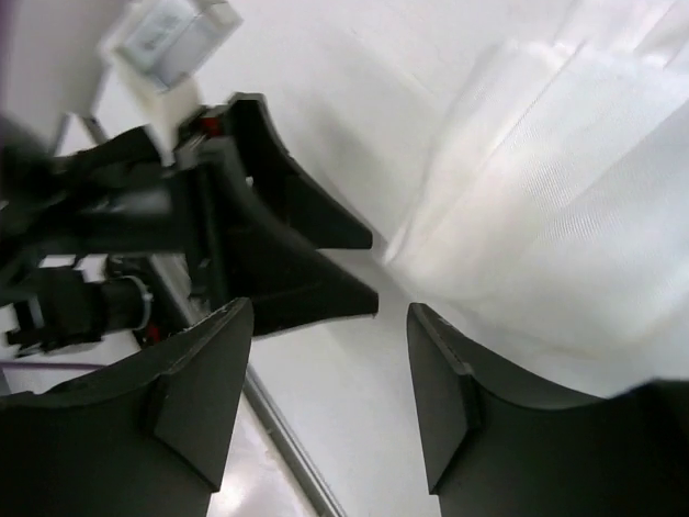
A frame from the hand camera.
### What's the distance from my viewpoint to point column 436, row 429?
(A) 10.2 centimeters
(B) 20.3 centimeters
A

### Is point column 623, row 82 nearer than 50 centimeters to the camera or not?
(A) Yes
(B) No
A

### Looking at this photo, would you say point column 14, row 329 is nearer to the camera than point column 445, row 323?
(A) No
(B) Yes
A

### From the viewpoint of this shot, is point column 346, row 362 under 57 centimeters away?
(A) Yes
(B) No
A

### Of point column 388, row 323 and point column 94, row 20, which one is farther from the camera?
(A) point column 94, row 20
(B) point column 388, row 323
A

